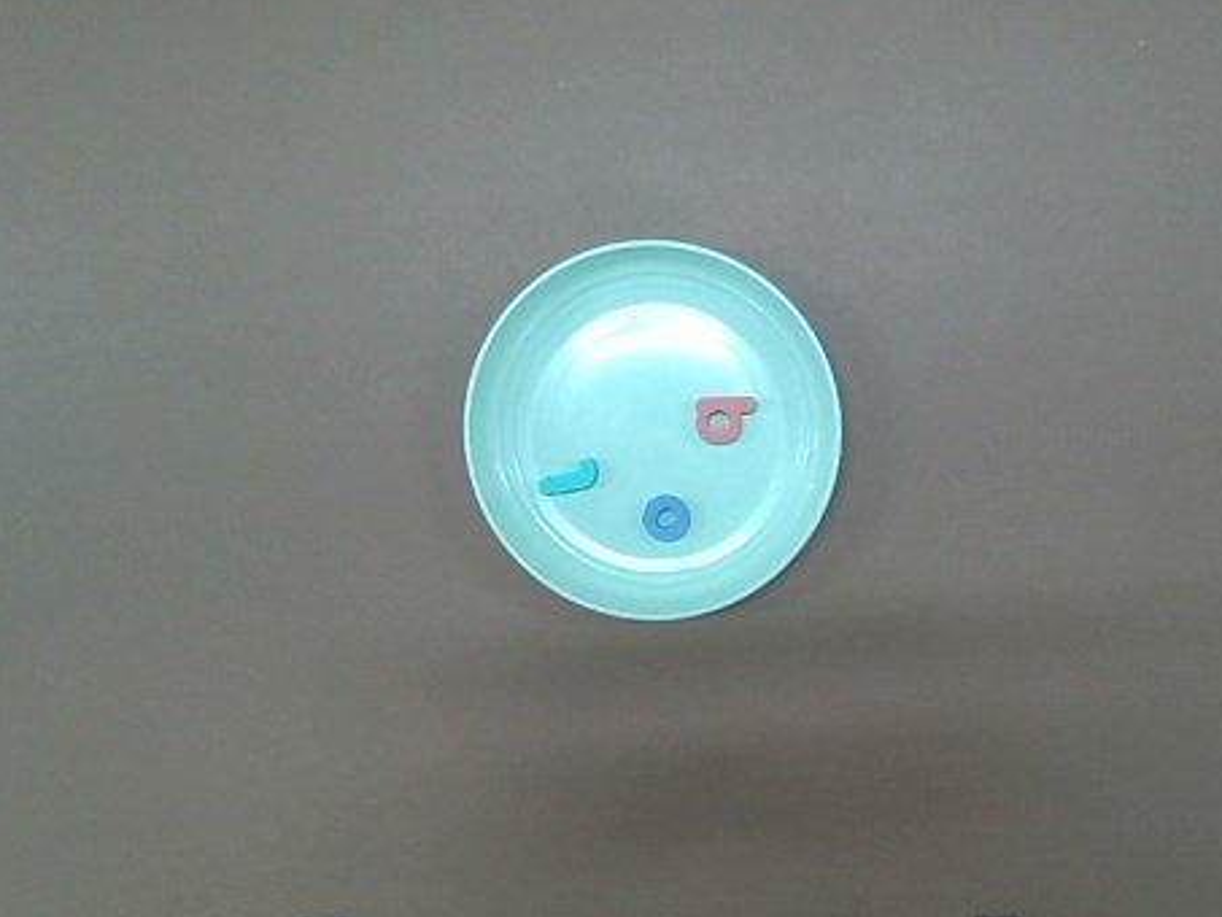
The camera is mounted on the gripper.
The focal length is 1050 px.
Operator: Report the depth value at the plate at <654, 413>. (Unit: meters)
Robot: 0.565 meters
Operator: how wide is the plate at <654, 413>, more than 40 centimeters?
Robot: No
